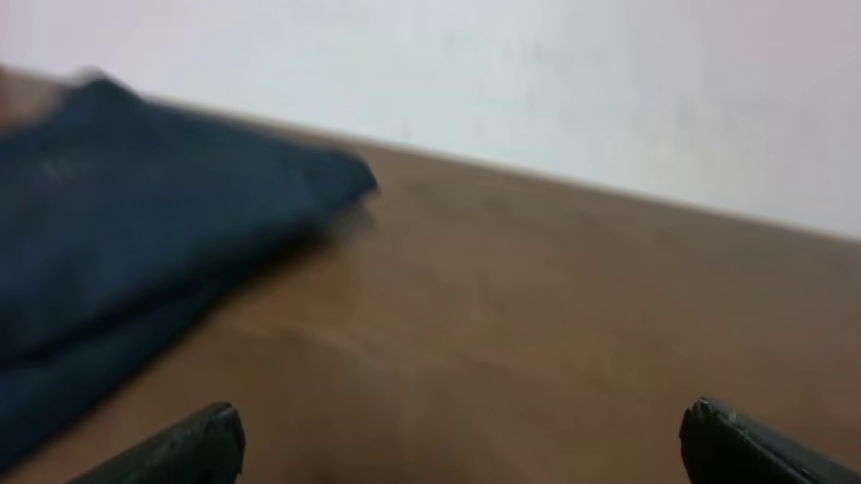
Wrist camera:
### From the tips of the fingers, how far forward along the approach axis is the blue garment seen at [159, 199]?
20.2 centimetres

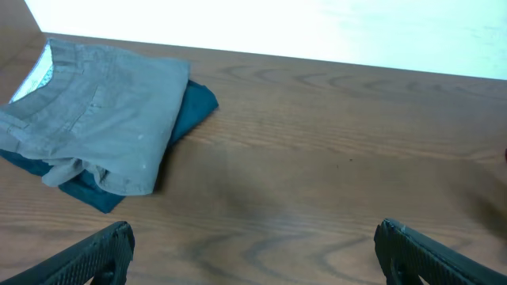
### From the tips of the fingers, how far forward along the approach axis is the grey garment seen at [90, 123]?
31.1 centimetres

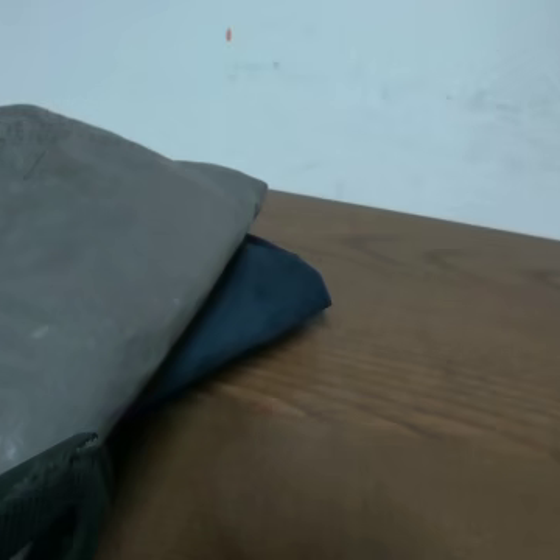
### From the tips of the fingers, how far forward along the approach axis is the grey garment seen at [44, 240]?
16.0 centimetres

